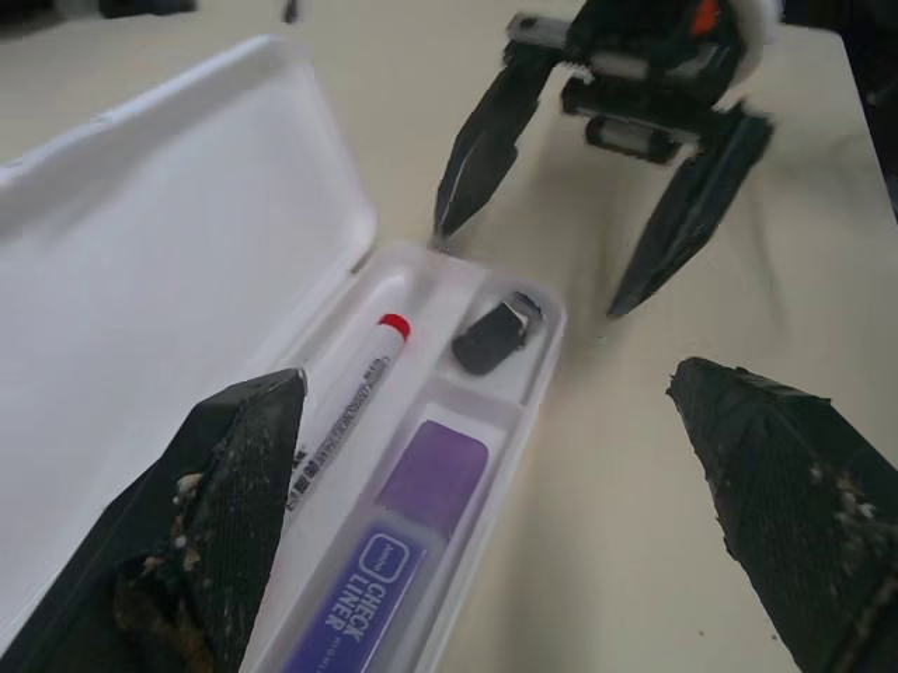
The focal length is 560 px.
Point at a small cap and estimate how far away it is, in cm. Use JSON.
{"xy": [431, 484], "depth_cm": 17.6}
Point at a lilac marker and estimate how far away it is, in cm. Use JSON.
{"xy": [354, 631], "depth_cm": 14.6}
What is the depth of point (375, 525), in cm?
16.6
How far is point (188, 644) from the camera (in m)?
0.061
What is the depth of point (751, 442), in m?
0.079
